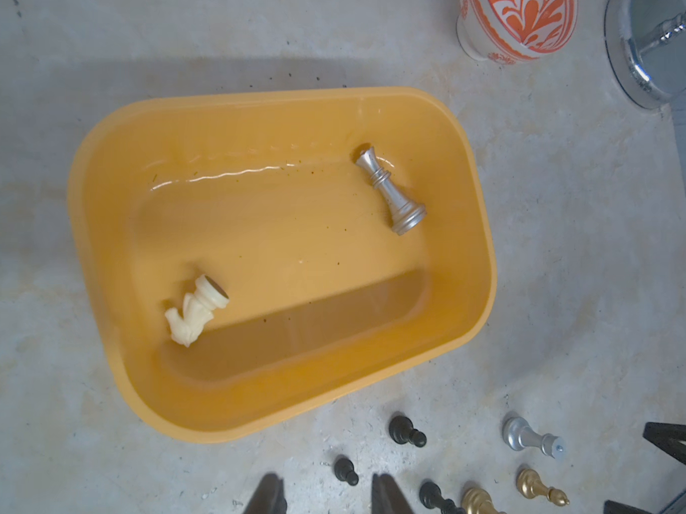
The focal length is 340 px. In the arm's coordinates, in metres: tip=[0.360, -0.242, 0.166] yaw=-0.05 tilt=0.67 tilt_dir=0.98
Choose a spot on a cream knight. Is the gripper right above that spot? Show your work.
Cream knight: pixel (195, 309)
Going straight down, the gripper lands at: (247, 404)
Error right in the image ~ -0.028 m
Error up in the image ~ 0.050 m
Image right, in the arm's axes = (cos(yaw), sin(yaw)) = (cos(-0.05), sin(-0.05)) = (0.999, -0.050)
Image up, in the arm's axes = (-sin(yaw), cos(yaw)) = (0.050, 0.999)
Move = error right * image right + error up * image up = -0.028 * (0.999, -0.050) + 0.050 * (0.050, 0.999) = (-0.025, 0.051) m
New position = tip + move = (0.360, -0.242) + (-0.025, 0.051) = (0.335, -0.191) m
Distance to move = sqrt((-0.025)**2 + 0.051**2) = 0.057 m
Lined up (within 0.02 m)? 0.057 >= 0.02, so no
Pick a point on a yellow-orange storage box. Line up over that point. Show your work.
Yellow-orange storage box: pixel (81, 225)
Going straight down, the gripper lands at: (247, 404)
Error right in the image ~ -0.079 m
Error up in the image ~ 0.084 m
Image right, in the arm's axes = (cos(yaw), sin(yaw)) = (cos(-0.05), sin(-0.05)) = (0.999, -0.050)
Image up, in the arm's axes = (-sin(yaw), cos(yaw)) = (0.050, 0.999)
Move = error right * image right + error up * image up = -0.079 * (0.999, -0.050) + 0.084 * (0.050, 0.999) = (-0.075, 0.088) m
New position = tip + move = (0.360, -0.242) + (-0.075, 0.088) = (0.285, -0.154) m
Distance to move = sqrt((-0.075)**2 + 0.088**2) = 0.116 m
Lined up to begin with (within 0.02 m)? 0.116 >= 0.02, so no
